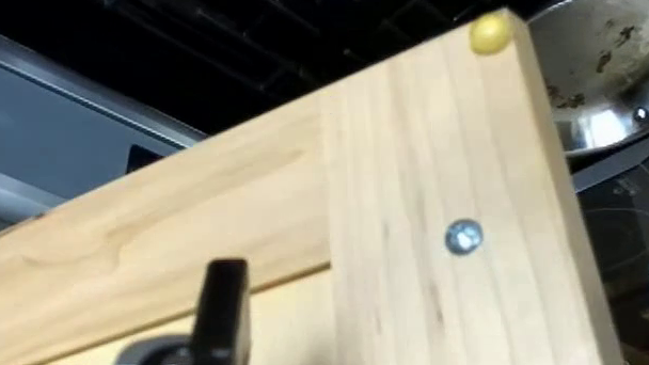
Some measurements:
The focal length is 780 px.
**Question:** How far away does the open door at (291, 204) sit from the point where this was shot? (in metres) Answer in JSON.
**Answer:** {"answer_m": 0.206}

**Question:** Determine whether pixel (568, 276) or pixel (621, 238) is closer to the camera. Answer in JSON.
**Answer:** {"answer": "pixel (568, 276)"}

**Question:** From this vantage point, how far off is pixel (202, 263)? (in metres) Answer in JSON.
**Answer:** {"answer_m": 0.212}

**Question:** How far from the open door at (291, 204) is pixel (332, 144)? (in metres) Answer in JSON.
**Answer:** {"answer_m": 0.019}

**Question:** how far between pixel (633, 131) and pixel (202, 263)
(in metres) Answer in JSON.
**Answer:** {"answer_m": 0.856}

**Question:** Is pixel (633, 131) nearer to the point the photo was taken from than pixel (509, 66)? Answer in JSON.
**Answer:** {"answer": false}

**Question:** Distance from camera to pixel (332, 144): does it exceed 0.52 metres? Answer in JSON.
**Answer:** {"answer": false}

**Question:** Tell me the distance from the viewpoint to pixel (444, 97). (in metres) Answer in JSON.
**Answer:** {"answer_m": 0.197}

